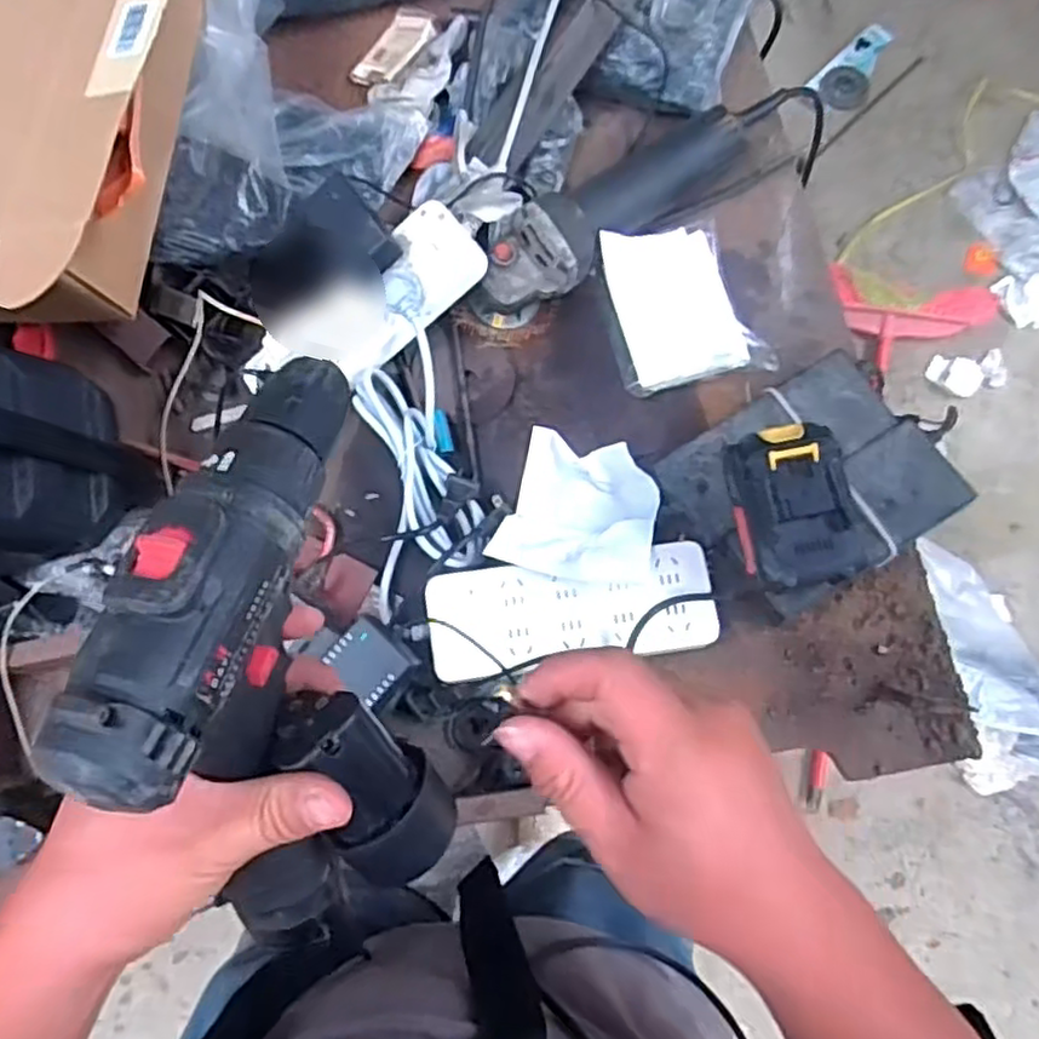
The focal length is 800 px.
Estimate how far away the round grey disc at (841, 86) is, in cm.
147.2
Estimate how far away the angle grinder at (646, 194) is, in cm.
69.6
